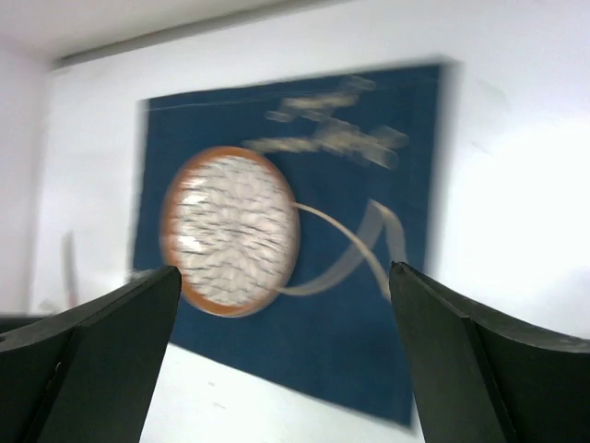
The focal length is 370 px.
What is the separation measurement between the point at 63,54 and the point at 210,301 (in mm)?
595

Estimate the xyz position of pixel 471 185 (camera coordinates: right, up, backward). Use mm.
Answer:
(159, 36, -330)

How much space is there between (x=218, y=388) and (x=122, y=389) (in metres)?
0.42

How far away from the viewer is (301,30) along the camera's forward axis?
0.42 metres

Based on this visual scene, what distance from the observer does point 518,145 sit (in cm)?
31.2

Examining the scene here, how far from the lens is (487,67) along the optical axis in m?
0.33

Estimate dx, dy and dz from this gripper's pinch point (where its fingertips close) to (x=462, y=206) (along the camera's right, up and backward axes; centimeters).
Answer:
(15.8, 3.6, -18.5)

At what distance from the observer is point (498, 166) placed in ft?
1.05

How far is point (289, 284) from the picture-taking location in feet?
1.39

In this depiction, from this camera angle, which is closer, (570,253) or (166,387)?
(570,253)

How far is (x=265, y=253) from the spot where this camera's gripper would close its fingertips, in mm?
288

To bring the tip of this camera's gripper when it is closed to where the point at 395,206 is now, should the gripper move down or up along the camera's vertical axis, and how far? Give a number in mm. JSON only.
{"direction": "up", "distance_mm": 37}

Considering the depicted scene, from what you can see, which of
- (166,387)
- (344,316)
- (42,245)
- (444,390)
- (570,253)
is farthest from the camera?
(42,245)

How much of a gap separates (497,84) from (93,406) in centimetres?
36.8

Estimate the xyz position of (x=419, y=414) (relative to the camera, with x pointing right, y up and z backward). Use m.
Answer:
(0.039, -0.061, -0.115)

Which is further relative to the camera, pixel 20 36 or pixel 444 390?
pixel 20 36

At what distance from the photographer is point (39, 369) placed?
0.224 ft

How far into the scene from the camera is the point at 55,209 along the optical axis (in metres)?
0.69

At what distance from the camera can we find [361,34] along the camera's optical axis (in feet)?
1.27

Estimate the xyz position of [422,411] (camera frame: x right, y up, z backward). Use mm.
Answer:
(39, -58, -112)

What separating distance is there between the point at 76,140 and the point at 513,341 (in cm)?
76.2

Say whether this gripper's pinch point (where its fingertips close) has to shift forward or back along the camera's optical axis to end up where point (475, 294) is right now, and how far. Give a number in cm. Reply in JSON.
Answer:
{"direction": "forward", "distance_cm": 17.9}

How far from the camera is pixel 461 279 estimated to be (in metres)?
0.33

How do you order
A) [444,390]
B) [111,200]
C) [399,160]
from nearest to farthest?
1. [444,390]
2. [399,160]
3. [111,200]

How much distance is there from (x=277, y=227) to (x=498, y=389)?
368mm

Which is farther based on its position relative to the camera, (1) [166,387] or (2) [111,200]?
(2) [111,200]

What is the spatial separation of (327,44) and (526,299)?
0.33 m
